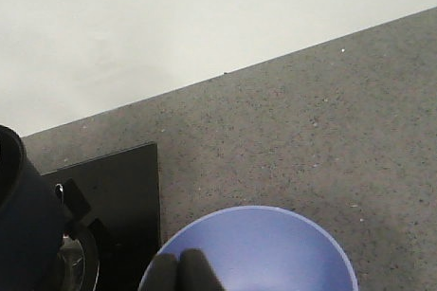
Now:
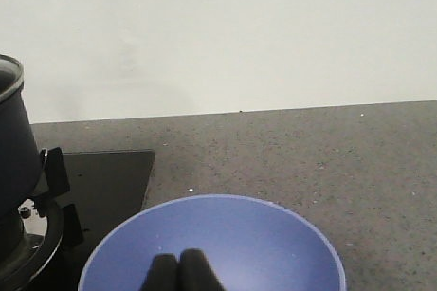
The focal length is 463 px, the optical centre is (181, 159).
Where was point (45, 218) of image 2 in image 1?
[77, 241]
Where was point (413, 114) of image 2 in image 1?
[392, 38]
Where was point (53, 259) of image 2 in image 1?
[99, 279]
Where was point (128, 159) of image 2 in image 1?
[133, 157]
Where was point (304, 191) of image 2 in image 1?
[304, 156]
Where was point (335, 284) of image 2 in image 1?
[349, 284]
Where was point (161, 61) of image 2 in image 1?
[136, 47]
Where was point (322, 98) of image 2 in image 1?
[301, 39]
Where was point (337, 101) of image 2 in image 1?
[316, 39]
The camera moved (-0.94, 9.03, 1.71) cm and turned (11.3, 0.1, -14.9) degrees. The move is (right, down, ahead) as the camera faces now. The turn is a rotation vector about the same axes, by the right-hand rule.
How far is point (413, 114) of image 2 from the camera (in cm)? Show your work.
In image 1: (392, 38)
Lens distortion: small
With the camera's turn undone = (392, 38) rotated by (-11.3, -0.1, 14.9) degrees = (399, 187)
Parallax in y = 187 - 114 = 73 px
Pixels from centre = 187 - 159 = 28 px
Depth = (focal length * move down - pixels from centre * move ahead) / parallax = (463 * 9.03 - 28 * 1.71) / 73 = (4180.89 - 47.88) / 73 = 4133.01 / 73 = 56.6 cm
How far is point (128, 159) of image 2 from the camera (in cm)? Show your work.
In image 1: (133, 157)
Lens distortion: small
With the camera's turn undone = (133, 157) rotated by (-11.3, -0.1, 14.9) degrees = (122, 236)
Parallax in y = 236 - 159 = 77 px
Pixels from centre = 236 - 159 = 77 px
Depth = (focal length * move down - pixels from centre * move ahead) / parallax = (463 * 9.03 - 77 * 1.71) / 77 = (4180.89 - 131.67) / 77 = 4049.22 / 77 = 52.6 cm
